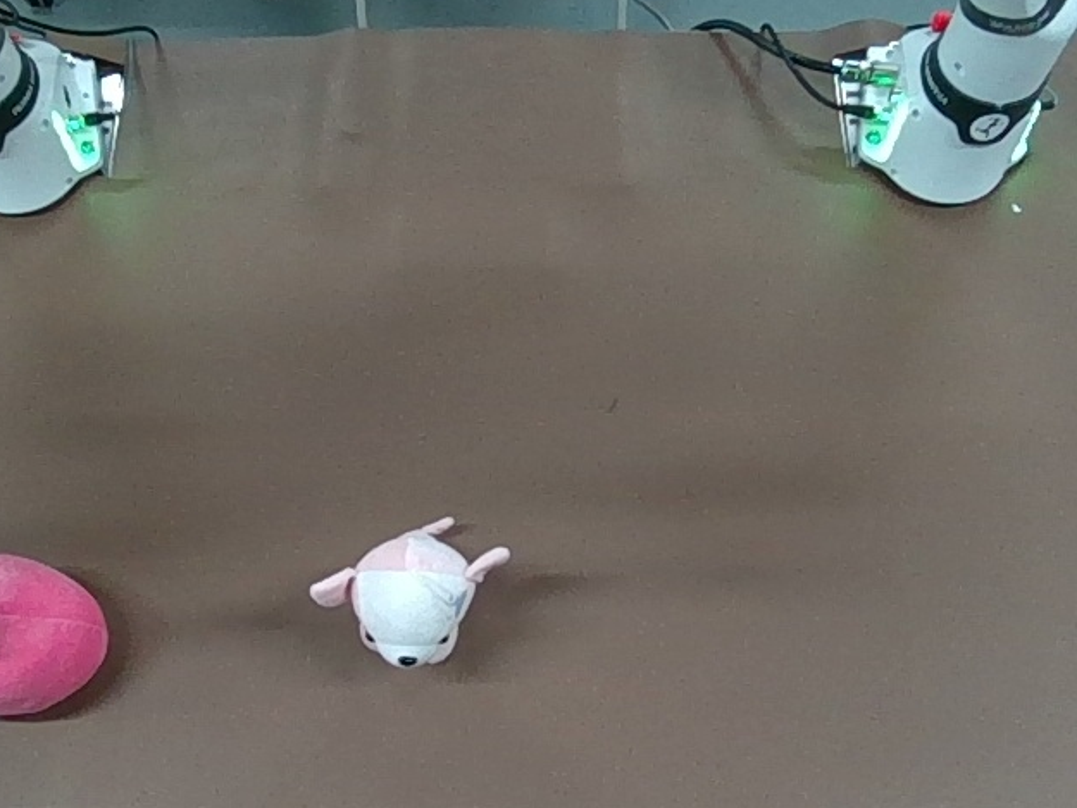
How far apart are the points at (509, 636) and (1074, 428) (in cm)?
63.1
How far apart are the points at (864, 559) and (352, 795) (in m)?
0.552
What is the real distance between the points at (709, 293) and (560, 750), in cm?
53.2
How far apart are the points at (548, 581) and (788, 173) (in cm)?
57.1
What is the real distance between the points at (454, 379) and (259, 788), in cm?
46.7
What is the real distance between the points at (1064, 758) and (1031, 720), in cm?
4.3
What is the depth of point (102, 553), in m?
1.149
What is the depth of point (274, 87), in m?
1.357
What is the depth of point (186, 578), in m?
1.137
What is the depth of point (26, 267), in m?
1.265
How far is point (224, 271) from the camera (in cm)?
125.8
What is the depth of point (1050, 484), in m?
1.151
